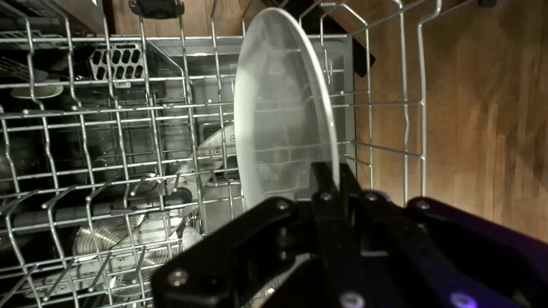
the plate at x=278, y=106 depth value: 0.237 m.
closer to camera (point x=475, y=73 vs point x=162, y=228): Point x=162, y=228.
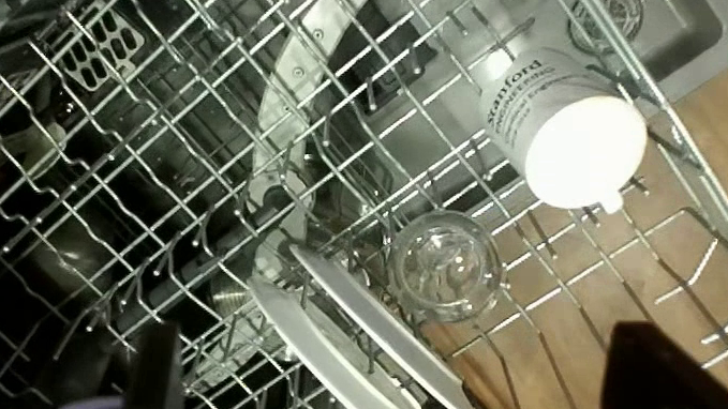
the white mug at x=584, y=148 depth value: 0.548 m.
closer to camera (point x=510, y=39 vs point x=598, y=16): Point x=598, y=16.
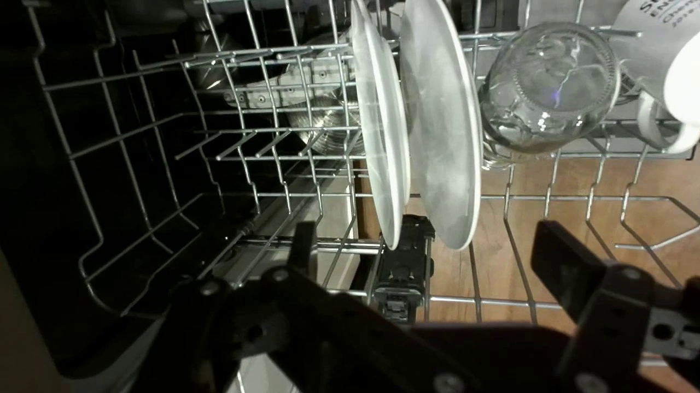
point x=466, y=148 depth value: 0.252 m.
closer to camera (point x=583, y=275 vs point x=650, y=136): Point x=583, y=275.
